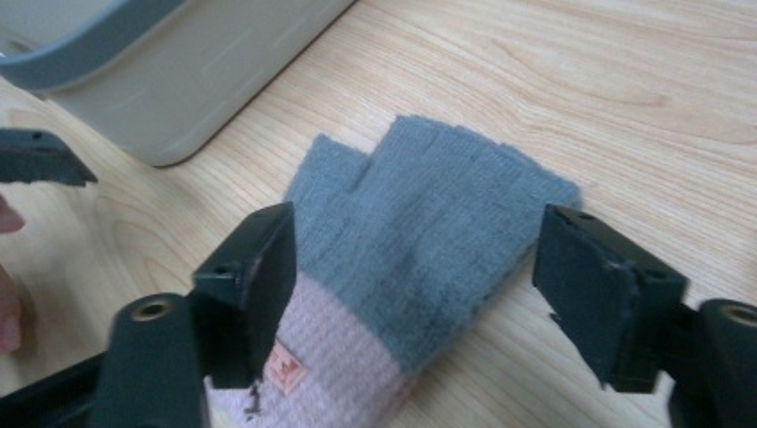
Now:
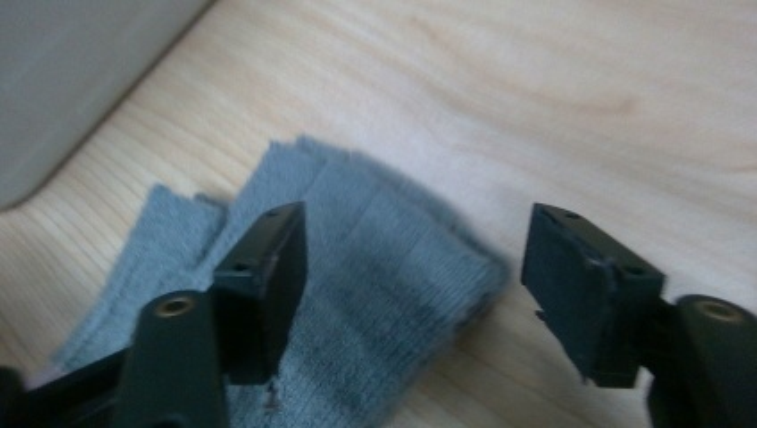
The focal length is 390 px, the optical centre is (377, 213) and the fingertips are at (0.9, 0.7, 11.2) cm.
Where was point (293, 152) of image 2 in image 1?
[416, 121]
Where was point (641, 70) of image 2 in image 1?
[669, 79]
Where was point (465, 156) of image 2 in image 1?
[538, 133]
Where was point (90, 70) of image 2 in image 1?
[249, 65]
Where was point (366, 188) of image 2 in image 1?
[476, 144]
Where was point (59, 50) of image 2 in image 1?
[237, 49]
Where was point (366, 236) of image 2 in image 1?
[478, 173]
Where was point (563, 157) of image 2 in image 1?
[612, 135]
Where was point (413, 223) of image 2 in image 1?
[514, 164]
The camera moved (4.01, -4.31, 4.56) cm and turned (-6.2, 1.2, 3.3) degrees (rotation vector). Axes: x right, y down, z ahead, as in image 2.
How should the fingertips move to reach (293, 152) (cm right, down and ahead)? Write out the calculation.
Same point in image 1: (416, 121)
Lens distortion: small
Corrected for the turn = (416, 121) rotated by (6.2, -1.2, -3.3) degrees = (402, 73)
Disparity in x = 402 - 293 = 109 px
Pixels from centre = 402 - 377 = 25 px
Depth = (focal length * move right - pixels from centre * move ahead) / disparity = (390 * 4.01 - 25 * 4.56) / 109 = (1563.9 - 114) / 109 = 1449.9 / 109 = 13.3 cm
Right of the camera = (x - centre x) * depth / focal length = (293 - 377) * 13.3 / 390 = -2.9 cm
Down from the camera = (y - centre y) * depth / focal length = (152 - 213) * 13.3 / 390 = -2.1 cm
From the fingertips = (right, down, depth) - fingertips = (-2.9, -2.1, 13.3) - (0.9, 0.7, 11.2) = (-3.8, -2.8, 2.1) cm
Between the fingers? no
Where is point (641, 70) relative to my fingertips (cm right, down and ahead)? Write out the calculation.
Same point in image 1: (669, 79)
Lens distortion: small
Corrected for the turn = (669, 79) rotated by (6.2, -1.2, -3.3) degrees = (660, 15)
Disparity in y = 15 - 70 = -55 px
Pixels from centre = 15 - 213 = -198 px
Depth = (focal length * move down - pixels from centre * move ahead) / disparity = (390 * (-4.31) - (-198) * 4.56) / (-55) = (-1680.9 - (-902.88)) / (-55) = -778.02 / (-55) = 14.1 cm
Right of the camera ≈ 9.7 cm
Down from the camera ≈ -5.3 cm
From the fingertips = (right, down, depth) - fingertips = (9.7, -5.3, 14.1) - (0.9, 0.7, 11.2) = (8.8, -6.0, 2.9) cm
Between the fingers? no
